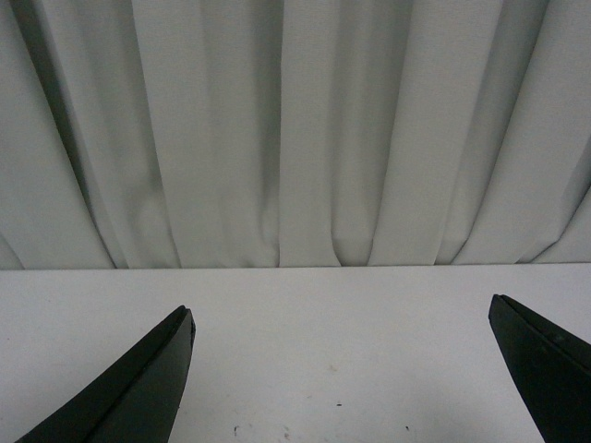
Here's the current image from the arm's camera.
Q: If you measured from the camera, would point 520,17 or point 219,318 be closer?
A: point 520,17
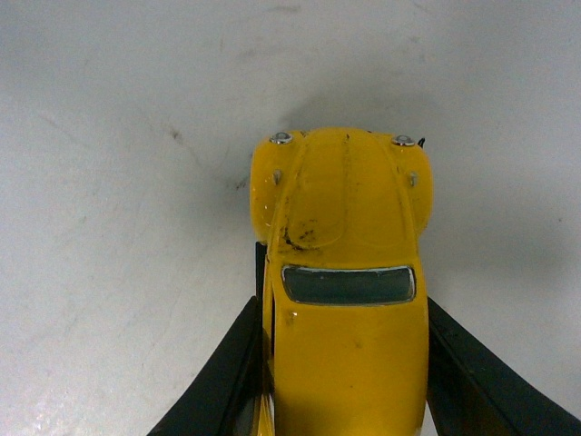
Q: If you measured from the camera, would point 49,30 or point 556,354 be closer?
A: point 49,30
